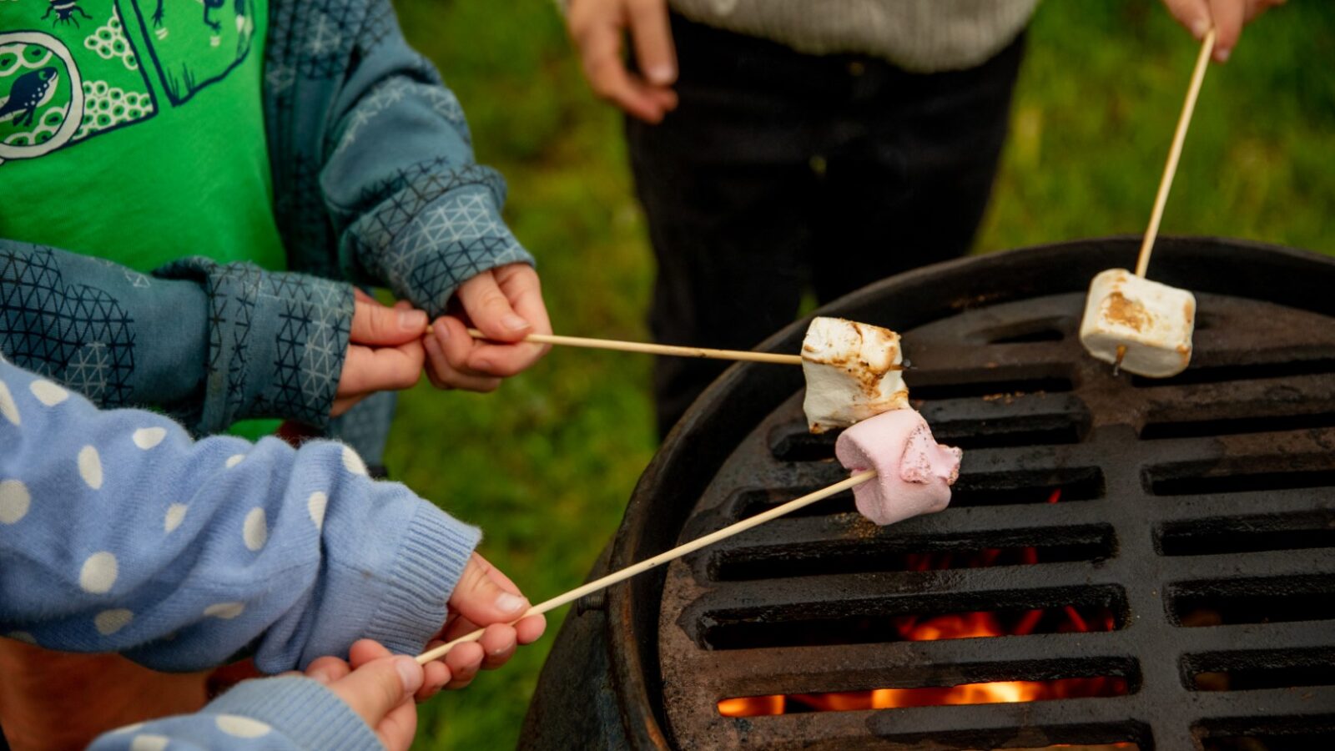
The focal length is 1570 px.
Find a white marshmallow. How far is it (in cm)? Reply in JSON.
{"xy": [1139, 324], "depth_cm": 50.8}
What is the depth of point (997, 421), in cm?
53.2
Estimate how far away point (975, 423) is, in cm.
53.2
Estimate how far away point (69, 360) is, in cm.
50.0
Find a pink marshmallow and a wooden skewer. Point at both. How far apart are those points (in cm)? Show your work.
Pink marshmallow: pixel (899, 466), depth ≈ 48.1 cm
Wooden skewer: pixel (658, 350), depth ≈ 52.7 cm
Difference across the image ≈ 8.2 cm
Depth difference = 52.7 - 48.1 = 4.6 cm
Total distance = √(difference across the image² + depth difference²) = √(8.2² + 4.6²) = 9.4 cm
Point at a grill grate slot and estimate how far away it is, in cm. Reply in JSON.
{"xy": [920, 619], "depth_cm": 53.6}
